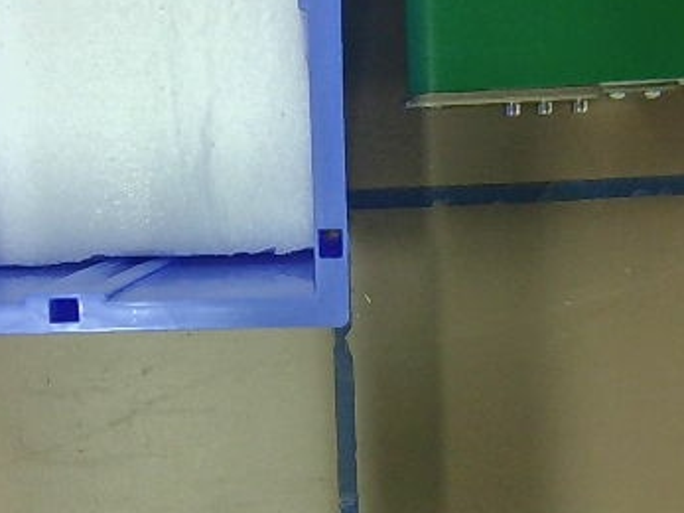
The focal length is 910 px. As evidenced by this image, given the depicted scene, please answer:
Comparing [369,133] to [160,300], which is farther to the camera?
[369,133]

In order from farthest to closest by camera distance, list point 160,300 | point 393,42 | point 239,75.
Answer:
point 393,42, point 239,75, point 160,300

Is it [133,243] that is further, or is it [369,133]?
[369,133]

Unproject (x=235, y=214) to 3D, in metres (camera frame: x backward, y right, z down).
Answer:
(-0.426, -0.050, -0.020)

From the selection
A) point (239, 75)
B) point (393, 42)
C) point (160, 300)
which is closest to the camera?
point (160, 300)

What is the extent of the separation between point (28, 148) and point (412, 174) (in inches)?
7.24

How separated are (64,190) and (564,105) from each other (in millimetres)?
245

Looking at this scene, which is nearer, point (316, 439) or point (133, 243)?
point (133, 243)

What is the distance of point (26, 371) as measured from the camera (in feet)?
1.526

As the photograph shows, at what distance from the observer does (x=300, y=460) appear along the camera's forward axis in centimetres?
47.1

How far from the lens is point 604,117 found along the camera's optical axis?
45.9cm

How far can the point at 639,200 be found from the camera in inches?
18.21

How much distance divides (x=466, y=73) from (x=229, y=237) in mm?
131

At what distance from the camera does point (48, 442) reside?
468mm

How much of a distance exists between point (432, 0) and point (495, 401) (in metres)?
0.205

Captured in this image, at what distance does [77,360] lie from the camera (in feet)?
1.526

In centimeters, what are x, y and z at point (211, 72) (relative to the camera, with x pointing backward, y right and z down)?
(-42.0, -5.9, -8.4)

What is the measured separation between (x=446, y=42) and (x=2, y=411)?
0.944ft

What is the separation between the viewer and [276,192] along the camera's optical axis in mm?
425

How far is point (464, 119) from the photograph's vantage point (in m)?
0.458

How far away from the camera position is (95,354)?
0.465 m

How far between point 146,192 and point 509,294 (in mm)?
187

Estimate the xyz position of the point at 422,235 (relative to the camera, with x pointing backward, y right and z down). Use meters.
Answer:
(-0.462, 0.041, -0.010)
